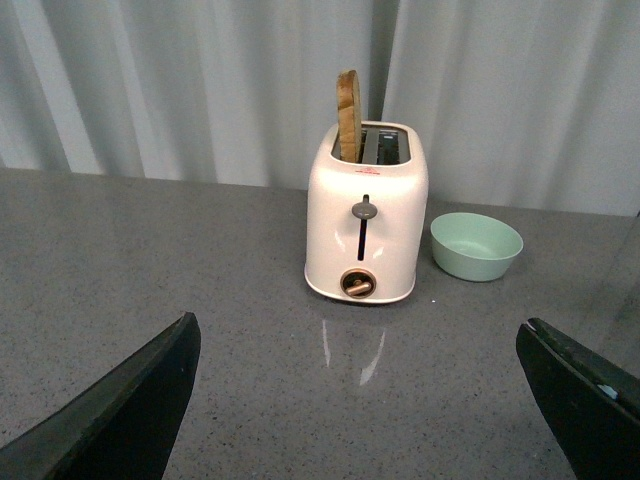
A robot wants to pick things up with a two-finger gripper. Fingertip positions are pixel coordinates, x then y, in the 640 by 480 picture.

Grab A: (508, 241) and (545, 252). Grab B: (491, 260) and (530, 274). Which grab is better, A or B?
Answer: B

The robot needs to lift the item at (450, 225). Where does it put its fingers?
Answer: [[428, 227], [456, 245]]

